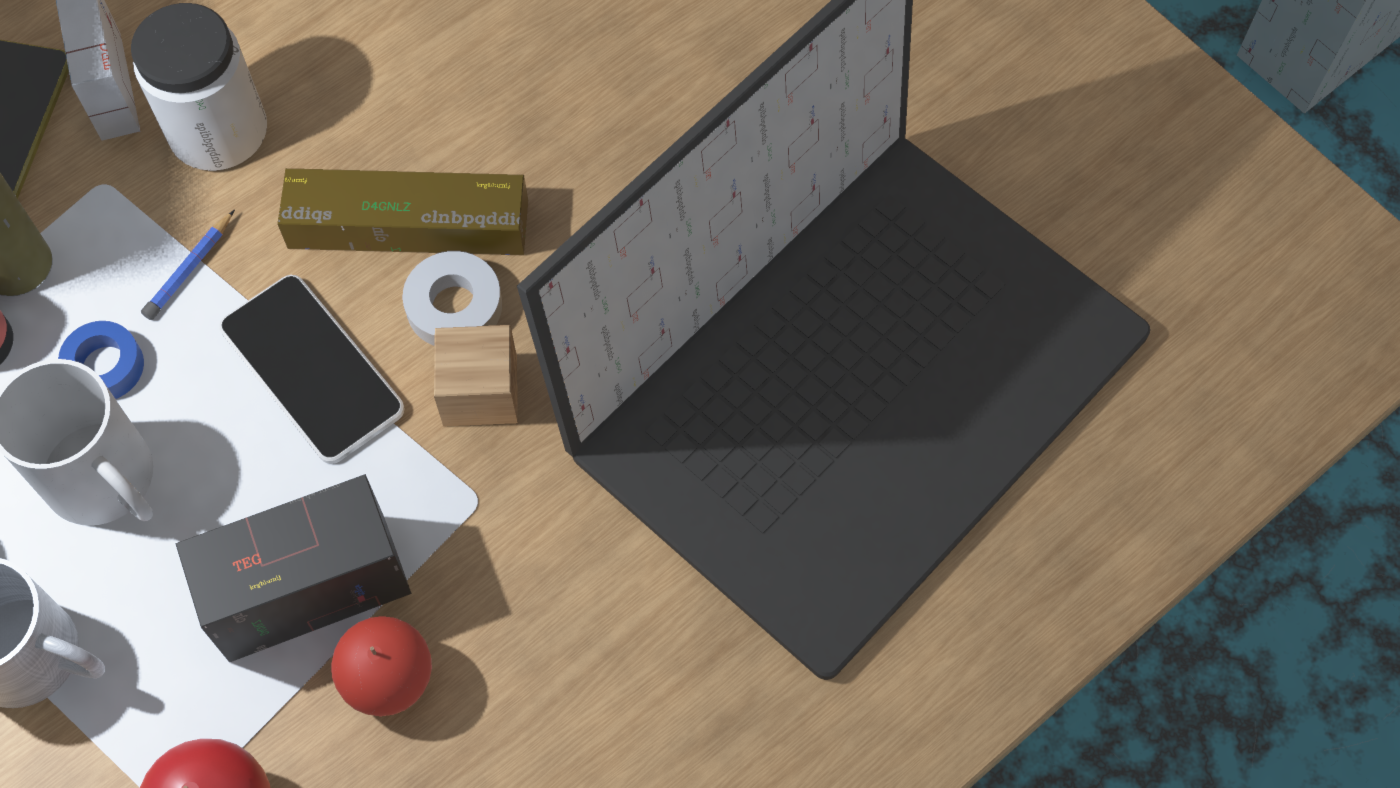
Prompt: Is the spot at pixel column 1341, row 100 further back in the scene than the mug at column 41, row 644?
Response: Yes

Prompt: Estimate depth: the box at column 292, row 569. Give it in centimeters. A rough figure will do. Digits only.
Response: 116

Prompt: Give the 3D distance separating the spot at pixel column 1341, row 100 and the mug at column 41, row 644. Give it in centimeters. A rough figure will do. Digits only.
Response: 170

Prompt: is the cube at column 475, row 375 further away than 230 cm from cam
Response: No

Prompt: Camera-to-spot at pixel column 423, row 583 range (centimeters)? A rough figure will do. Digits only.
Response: 124

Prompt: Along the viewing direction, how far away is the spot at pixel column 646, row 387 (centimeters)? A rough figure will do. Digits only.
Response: 129

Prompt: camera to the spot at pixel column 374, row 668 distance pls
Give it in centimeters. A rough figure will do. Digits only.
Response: 116

